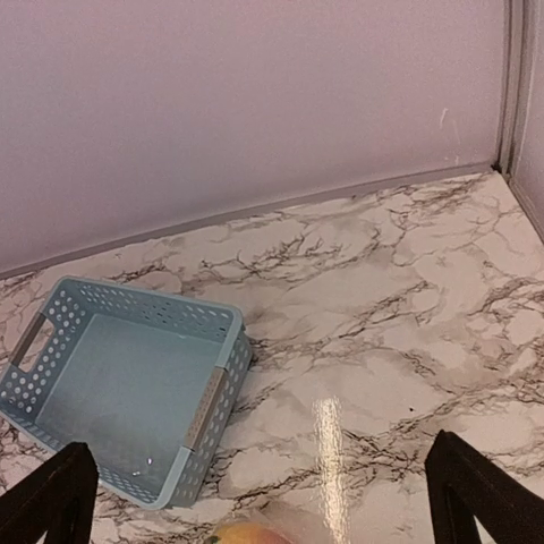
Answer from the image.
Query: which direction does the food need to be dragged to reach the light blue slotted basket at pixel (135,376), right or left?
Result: Left.
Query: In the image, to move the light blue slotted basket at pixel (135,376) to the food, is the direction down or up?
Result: Down.
